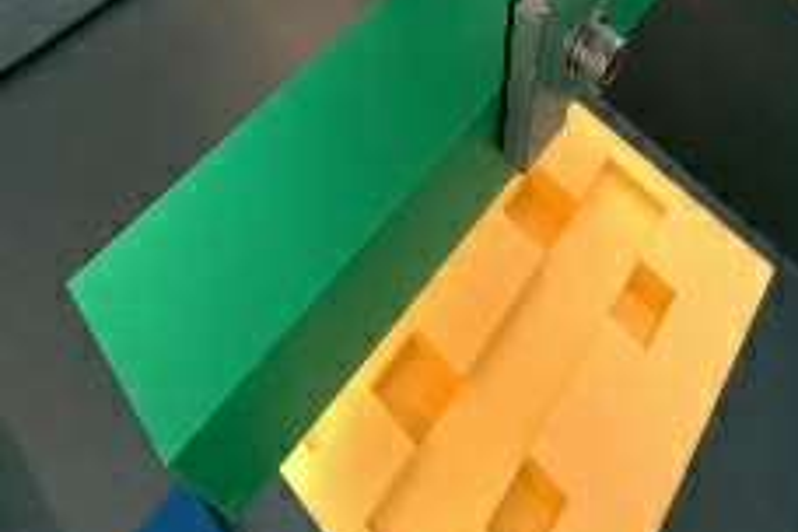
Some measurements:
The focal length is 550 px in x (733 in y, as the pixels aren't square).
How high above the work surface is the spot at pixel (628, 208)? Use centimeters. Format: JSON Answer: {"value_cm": 4.2}
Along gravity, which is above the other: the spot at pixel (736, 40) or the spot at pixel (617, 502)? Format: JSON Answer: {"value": "spot at pixel (736, 40)"}
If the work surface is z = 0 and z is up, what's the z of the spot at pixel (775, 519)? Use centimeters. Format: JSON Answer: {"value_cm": 0.0}
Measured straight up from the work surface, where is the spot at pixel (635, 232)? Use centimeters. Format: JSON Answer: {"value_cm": 4.2}
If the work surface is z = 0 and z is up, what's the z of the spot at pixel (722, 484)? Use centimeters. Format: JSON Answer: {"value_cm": 0.0}
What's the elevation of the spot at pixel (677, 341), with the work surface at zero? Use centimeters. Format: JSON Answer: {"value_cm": 5.4}
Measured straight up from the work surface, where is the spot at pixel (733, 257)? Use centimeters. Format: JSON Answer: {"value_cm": 5.3}
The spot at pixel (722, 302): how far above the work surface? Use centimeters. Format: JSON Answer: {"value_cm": 5.3}
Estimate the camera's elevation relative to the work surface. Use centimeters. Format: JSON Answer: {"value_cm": 31.0}
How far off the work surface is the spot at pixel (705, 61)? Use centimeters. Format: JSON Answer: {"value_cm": 7.0}
